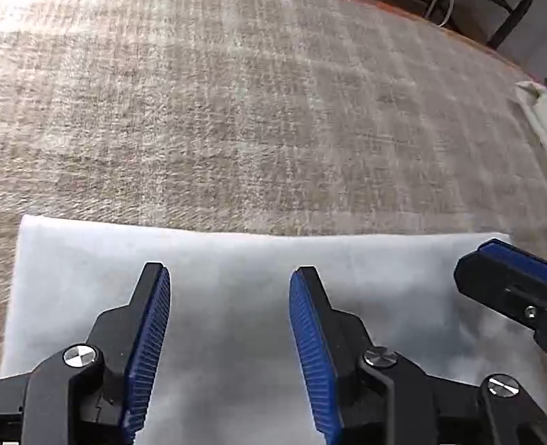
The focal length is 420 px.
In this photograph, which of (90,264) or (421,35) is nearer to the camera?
(90,264)

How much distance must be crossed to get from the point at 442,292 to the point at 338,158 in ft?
0.31

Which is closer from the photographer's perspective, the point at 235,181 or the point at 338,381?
the point at 338,381

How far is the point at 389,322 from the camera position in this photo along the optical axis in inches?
7.45

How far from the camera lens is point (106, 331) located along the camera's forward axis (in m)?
0.09

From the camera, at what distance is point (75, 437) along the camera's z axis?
0.06 meters

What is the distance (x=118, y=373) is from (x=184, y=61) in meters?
0.19

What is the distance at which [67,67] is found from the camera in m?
0.19

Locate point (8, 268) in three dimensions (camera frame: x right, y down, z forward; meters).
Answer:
(-0.100, 0.020, 0.138)

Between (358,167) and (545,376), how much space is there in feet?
0.63

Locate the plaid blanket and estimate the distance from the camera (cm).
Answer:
(86,80), 19.3 cm

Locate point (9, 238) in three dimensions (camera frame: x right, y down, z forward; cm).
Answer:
(-10.3, 0.9, 14.3)

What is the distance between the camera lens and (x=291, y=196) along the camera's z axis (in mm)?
209

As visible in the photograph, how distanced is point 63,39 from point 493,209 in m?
0.30

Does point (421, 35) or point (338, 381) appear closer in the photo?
point (338, 381)

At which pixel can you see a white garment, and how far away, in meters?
(86, 265), 0.147 meters

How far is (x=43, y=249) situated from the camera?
14.3 cm

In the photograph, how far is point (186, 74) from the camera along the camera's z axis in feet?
0.72

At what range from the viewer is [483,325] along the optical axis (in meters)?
0.21
